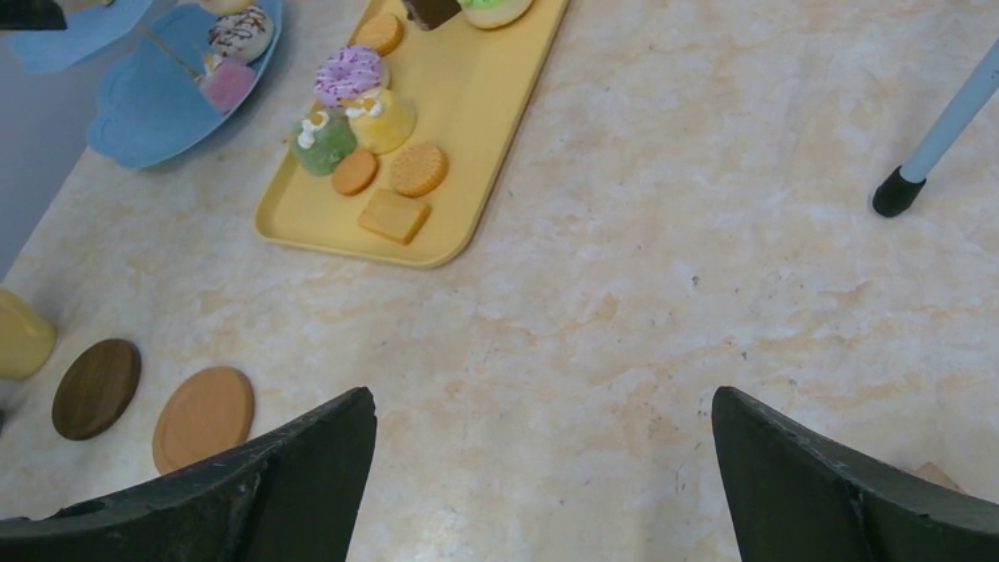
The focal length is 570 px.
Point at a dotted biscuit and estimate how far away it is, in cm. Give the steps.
Pixel: (420, 167)
Edges: (398, 191), (440, 149)
Size in the image = sqrt((440 - 398)^2 + (191 - 149)^2) = 59 px
Real size ≈ 4.7 cm
Distance = focal length * real size / size in the image = 570 * 4.7 / 59 = 45.4 cm
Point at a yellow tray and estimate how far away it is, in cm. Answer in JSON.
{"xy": [466, 69], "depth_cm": 49.1}
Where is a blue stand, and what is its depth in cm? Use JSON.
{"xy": [896, 194], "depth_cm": 31.1}
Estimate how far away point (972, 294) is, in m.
0.296
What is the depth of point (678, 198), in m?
0.377
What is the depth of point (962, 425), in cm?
27.5
